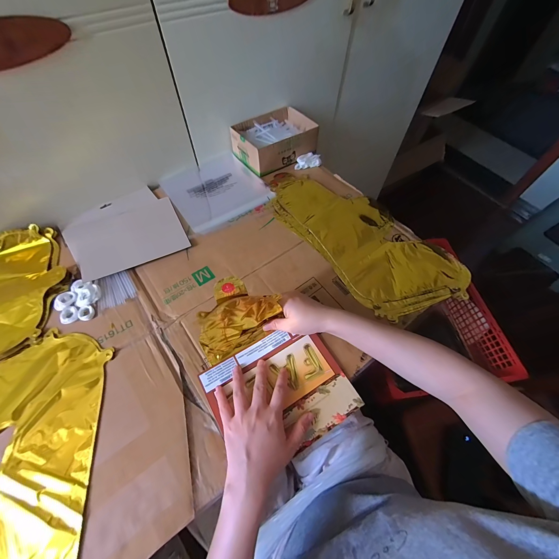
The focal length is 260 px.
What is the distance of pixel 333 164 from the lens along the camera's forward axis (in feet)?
4.141

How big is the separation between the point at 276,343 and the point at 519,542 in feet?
1.009

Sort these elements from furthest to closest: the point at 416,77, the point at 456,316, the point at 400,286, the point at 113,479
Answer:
the point at 416,77, the point at 456,316, the point at 400,286, the point at 113,479

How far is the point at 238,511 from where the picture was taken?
0.918 ft

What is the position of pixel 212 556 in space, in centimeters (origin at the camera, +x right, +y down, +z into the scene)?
(-7.0, 29.0, 27.4)

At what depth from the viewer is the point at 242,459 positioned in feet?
1.015

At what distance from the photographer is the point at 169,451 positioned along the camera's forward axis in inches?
13.55

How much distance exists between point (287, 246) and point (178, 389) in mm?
312

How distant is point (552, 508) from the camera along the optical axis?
220 mm

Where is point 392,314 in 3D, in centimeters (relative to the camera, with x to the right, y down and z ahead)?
(20.0, 6.2, 46.0)

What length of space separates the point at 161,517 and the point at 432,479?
599mm

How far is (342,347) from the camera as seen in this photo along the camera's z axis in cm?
42.7

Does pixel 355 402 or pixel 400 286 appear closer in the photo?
pixel 355 402

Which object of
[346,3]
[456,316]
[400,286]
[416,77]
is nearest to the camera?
[400,286]

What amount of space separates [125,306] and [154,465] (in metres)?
0.245

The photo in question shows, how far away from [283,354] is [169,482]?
0.216 meters

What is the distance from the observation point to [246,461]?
0.306 meters

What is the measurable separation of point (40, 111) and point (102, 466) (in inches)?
24.72

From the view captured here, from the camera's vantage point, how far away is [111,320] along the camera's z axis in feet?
1.430

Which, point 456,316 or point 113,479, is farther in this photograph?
point 456,316

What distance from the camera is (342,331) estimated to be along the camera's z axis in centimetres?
38.1

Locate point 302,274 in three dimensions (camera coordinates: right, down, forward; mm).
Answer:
(43, -10, 491)

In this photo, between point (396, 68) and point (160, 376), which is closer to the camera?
point (160, 376)
